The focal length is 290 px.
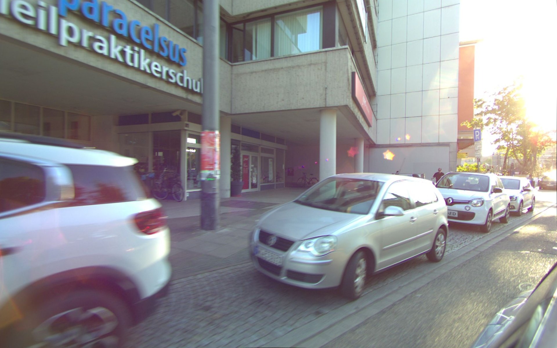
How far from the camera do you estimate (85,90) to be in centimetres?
869

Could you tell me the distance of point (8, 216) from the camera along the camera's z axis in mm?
1670

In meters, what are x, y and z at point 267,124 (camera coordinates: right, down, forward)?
(-0.38, -2.29, 14.80)

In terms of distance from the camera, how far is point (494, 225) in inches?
329

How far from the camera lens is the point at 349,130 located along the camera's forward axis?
16.7 meters

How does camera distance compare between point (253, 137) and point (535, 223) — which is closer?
point (535, 223)

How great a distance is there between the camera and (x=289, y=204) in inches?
174

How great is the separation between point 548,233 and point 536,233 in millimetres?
388

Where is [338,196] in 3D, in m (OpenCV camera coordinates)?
(1.17, 0.46, 5.29)

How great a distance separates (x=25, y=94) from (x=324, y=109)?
995cm

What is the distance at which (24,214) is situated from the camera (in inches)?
68.8

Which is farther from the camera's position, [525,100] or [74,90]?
[525,100]

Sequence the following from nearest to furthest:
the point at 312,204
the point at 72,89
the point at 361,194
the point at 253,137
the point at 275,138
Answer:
1. the point at 312,204
2. the point at 361,194
3. the point at 72,89
4. the point at 253,137
5. the point at 275,138

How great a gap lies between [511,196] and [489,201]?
8.49ft

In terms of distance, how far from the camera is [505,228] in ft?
26.1

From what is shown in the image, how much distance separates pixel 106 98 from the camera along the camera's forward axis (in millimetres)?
9674

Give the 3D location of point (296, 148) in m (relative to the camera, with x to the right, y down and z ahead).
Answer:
(2.08, -2.04, 27.16)

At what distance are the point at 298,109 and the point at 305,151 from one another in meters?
15.7

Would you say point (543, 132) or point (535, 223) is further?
point (543, 132)

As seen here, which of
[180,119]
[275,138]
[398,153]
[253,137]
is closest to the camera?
[180,119]

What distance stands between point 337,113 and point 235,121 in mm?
4944

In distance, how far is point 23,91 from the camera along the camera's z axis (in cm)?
884

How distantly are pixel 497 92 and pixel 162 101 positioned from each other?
134ft
